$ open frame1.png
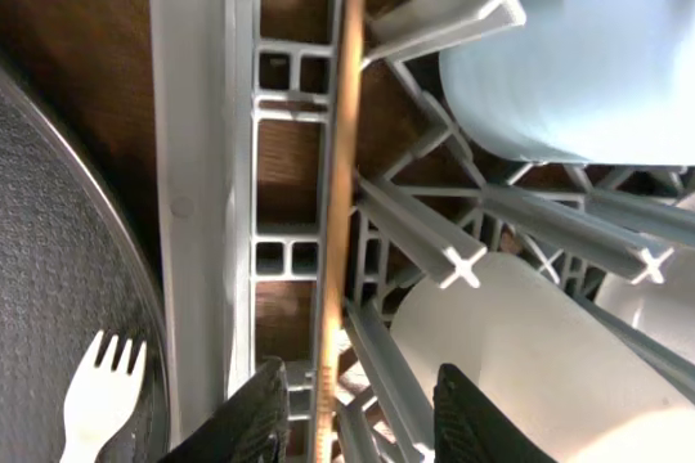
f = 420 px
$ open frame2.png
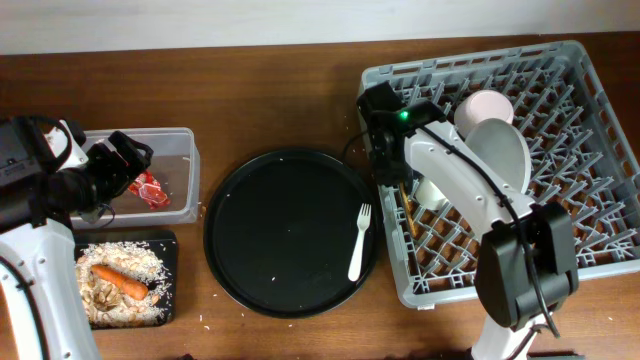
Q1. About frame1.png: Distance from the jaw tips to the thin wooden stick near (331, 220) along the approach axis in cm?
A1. Approx. 7.0 centimetres.

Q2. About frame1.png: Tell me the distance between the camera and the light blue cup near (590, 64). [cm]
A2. Approx. 8.9 centimetres.

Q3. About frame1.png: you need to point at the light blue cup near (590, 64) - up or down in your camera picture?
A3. Up.

